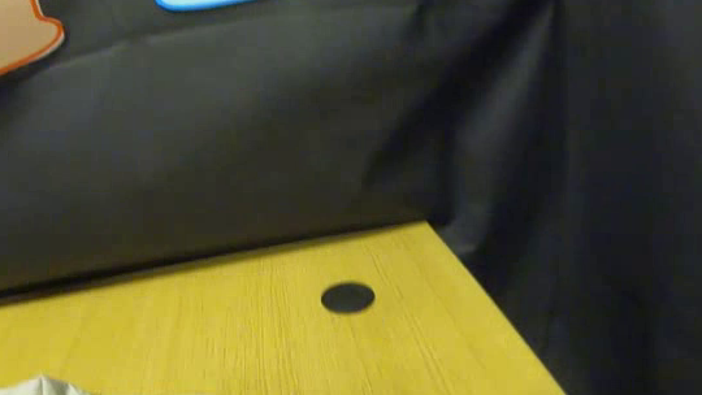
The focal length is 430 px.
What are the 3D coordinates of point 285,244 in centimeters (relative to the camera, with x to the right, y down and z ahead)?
(-8.6, 6.9, 54.1)

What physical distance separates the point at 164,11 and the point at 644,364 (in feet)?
2.541

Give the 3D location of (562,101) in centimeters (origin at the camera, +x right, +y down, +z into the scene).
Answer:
(28.3, -16.0, 50.9)

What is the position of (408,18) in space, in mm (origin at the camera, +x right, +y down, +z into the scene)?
(66, -240, 446)

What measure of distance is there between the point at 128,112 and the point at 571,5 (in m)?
0.578

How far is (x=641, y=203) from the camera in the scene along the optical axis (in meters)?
0.440

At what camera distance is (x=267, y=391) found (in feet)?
0.969

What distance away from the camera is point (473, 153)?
1.720ft

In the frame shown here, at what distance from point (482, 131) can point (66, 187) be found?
52.3cm

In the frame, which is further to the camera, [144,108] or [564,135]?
[564,135]

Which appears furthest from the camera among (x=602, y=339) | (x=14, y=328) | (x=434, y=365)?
(x=602, y=339)

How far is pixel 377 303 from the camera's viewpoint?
0.404 metres

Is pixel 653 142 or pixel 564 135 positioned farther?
pixel 564 135

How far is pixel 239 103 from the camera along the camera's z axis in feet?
1.455

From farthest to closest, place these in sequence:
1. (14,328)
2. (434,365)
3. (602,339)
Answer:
1. (602,339)
2. (14,328)
3. (434,365)

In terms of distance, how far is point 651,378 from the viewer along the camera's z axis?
0.409 metres

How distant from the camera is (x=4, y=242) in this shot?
42.7 centimetres

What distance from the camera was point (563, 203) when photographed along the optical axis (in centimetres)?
54.5

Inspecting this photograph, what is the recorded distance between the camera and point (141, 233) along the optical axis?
1.536 feet

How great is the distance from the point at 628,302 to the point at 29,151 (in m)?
0.806

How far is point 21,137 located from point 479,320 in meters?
0.570

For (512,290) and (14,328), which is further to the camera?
(512,290)

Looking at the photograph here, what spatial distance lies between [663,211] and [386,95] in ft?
1.213
